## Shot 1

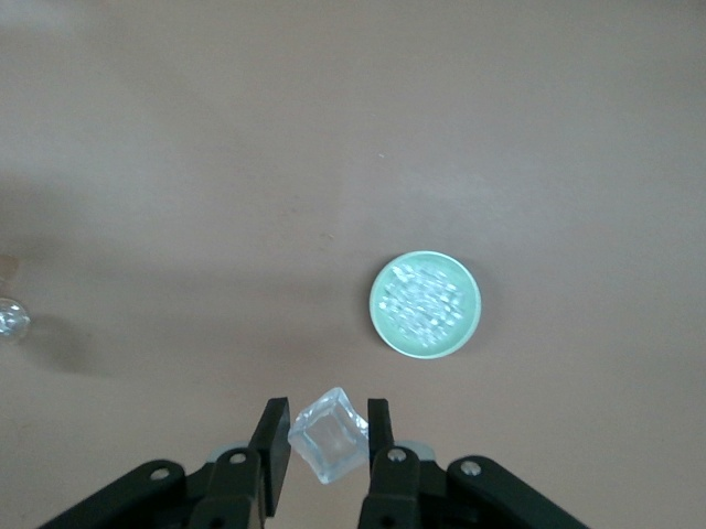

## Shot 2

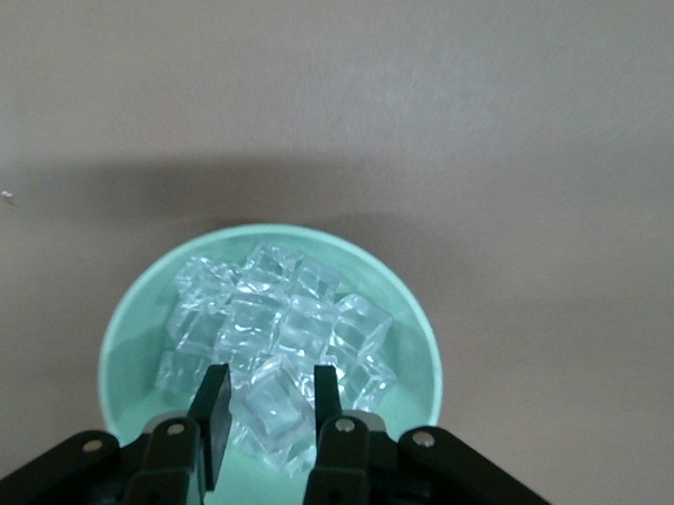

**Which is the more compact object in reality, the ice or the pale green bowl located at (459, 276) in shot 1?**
The ice.

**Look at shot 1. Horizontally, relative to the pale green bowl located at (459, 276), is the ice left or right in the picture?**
Left.

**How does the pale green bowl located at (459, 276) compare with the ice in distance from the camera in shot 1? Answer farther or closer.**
Farther.

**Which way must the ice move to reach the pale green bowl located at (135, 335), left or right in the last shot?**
Left.

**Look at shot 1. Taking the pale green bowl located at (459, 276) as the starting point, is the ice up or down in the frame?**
Down.

